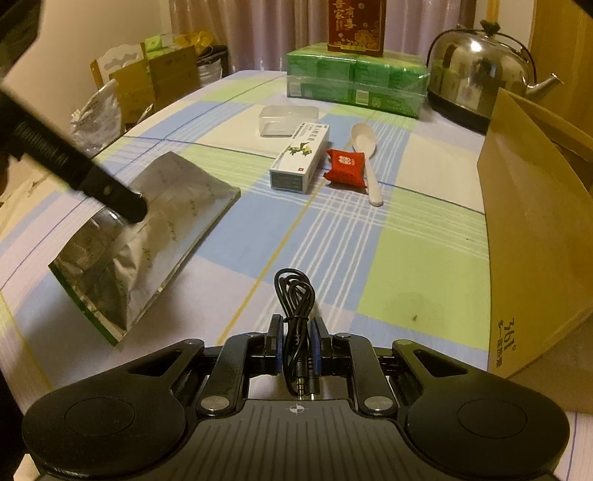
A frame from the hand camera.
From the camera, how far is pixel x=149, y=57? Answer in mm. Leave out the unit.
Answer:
1092
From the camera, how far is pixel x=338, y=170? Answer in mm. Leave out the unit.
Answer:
283
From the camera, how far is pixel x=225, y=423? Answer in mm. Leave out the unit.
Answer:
48
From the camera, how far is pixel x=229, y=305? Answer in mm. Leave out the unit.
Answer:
191
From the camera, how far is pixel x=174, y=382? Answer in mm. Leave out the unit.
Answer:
60
